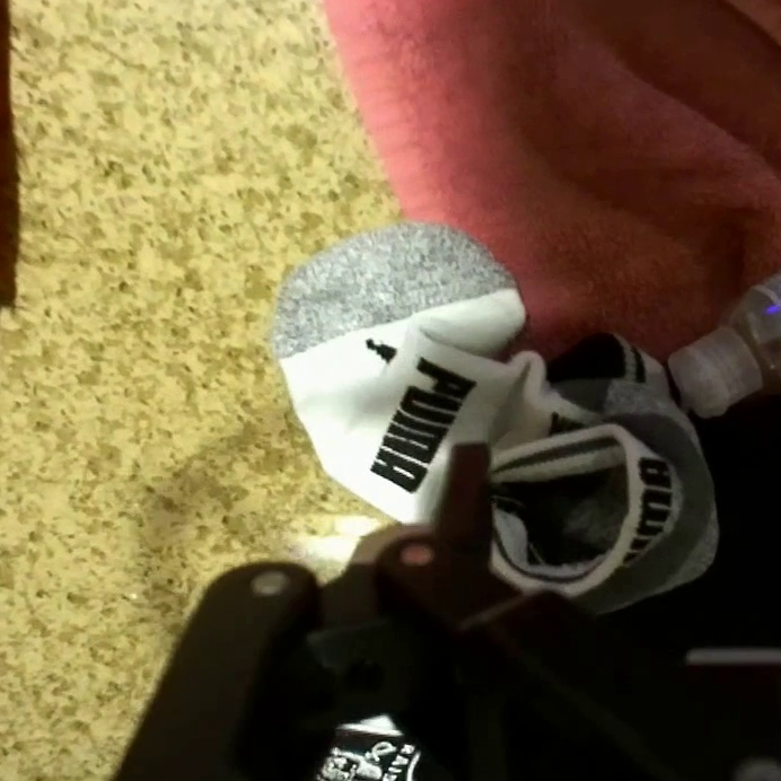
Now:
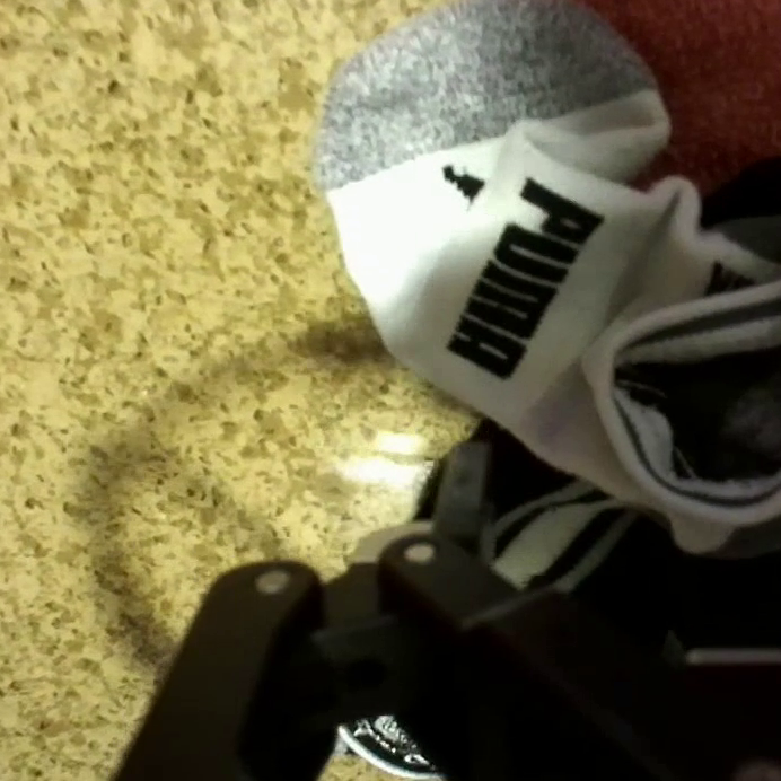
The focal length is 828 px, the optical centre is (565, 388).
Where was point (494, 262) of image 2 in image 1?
[401, 411]
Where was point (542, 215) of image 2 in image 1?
[432, 380]
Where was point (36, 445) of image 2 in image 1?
[48, 547]
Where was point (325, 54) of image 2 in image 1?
[279, 262]
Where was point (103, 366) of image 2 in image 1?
[105, 485]
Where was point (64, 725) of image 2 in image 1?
[57, 779]
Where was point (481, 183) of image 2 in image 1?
[394, 351]
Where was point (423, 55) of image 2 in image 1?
[349, 267]
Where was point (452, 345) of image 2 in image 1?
[373, 469]
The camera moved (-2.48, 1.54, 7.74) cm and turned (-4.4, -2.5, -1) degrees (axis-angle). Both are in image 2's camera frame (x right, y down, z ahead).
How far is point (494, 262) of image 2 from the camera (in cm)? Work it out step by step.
Match in image 1: (401, 411)
Lens distortion: small
Corrected for the turn = (401, 411) rotated by (4.4, 2.5, 1) degrees = (438, 345)
Shift in y = 345 - 262 = 83 px
Pixels from centre = 345 - 388 = -43 px
Depth = (focal length * move down - pixels from centre * move ahead) / shift = (828 * 1.54 - (-43) * 7.74) / 83 = (1275.12 - (-332.82)) / 83 = 1607.94 / 83 = 19.4 cm
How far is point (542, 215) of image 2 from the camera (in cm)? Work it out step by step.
Match in image 1: (432, 380)
Lens distortion: small
Corrected for the turn = (432, 380) rotated by (4.4, 2.5, 1) degrees = (469, 314)
Shift in y = 314 - 215 = 99 px
Pixels from centre = 314 - 388 = -74 px
Depth = (focal length * move down - pixels from centre * move ahead) / shift = (828 * 1.54 - (-74) * 7.74) / 99 = (1275.12 - (-572.76)) / 99 = 1847.88 / 99 = 18.7 cm
